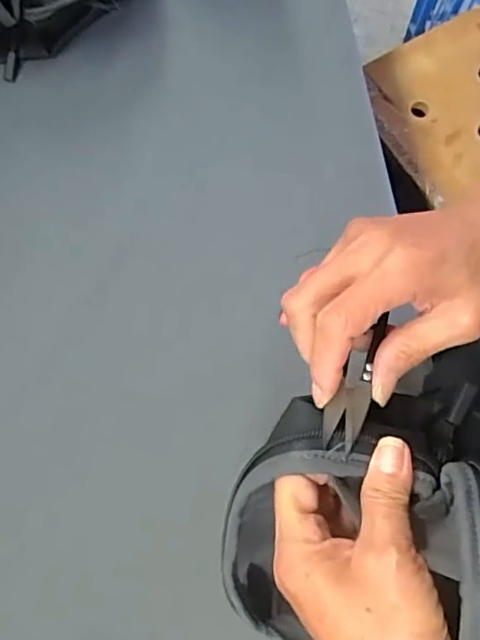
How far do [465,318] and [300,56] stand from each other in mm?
391

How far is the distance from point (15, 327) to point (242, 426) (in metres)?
0.24

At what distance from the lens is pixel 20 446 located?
1.710ft

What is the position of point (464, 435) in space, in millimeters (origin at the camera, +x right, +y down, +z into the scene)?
(113, 59, 288)

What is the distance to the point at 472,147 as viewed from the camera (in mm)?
759

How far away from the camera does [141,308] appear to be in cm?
54.1

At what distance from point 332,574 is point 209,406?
33.5cm

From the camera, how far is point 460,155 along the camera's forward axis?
0.76 metres

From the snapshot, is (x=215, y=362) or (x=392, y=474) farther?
(x=215, y=362)

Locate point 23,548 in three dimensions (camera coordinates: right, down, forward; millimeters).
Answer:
(-194, 206, 483)

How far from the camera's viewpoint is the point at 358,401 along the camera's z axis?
0.843 feet

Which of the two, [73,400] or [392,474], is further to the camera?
[73,400]

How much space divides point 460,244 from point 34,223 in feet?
1.31

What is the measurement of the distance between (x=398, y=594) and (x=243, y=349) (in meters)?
0.35

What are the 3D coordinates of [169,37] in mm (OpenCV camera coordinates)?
(-67, -264, 526)

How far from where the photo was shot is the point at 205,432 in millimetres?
546

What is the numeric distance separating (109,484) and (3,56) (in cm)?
41.0

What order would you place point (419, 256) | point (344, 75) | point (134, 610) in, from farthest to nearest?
point (344, 75)
point (134, 610)
point (419, 256)

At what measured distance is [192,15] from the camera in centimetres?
54.5

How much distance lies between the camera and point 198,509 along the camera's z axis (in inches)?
20.62

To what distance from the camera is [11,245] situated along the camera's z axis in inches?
20.56

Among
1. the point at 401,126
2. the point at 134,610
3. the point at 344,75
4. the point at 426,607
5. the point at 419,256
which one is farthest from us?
the point at 401,126

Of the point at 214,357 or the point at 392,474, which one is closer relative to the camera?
the point at 392,474
